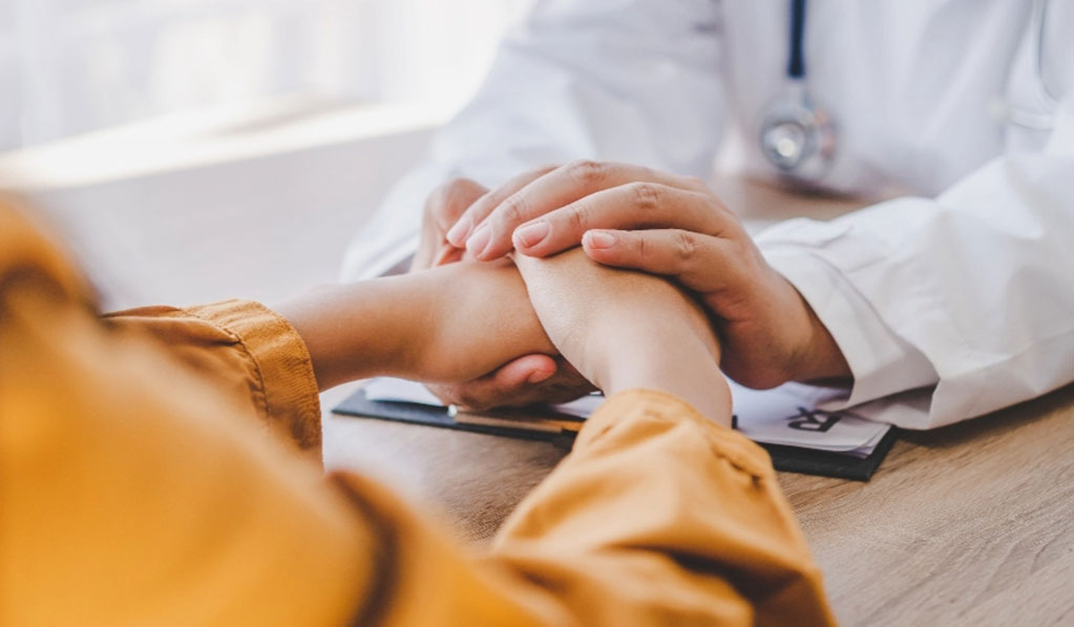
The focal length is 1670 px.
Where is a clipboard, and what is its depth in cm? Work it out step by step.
Pixel: (568, 436)
Edges: (336, 405), (878, 466)
Size in the image = √((878 - 336)² + (466 - 405)²) = 545 px
Physical size ≈ 21.5 cm
Distance from the camera = focal length · physical size / size in the image = 1670 · 21.5 / 545 = 65.9 cm
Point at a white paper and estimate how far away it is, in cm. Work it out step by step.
Pixel: (752, 416)
Edges: (365, 385), (885, 429)
Size in the image = √((885 - 365)² + (429 - 385)²) = 522 px
Physical size ≈ 21.3 cm
Distance from the camera = focal length · physical size / size in the image = 1670 · 21.3 / 522 = 68.1 cm
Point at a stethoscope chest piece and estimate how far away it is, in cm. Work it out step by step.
Pixel: (798, 136)
Edges: (788, 81), (809, 180)
Size in the image = √((809 - 788)² + (180 - 81)²) = 101 px
Physical size ≈ 6.0 cm
Distance from the camera = focal length · physical size / size in the image = 1670 · 6.0 / 101 = 99.2 cm
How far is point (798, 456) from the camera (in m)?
0.644
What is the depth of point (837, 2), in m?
0.972
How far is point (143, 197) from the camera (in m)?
1.144
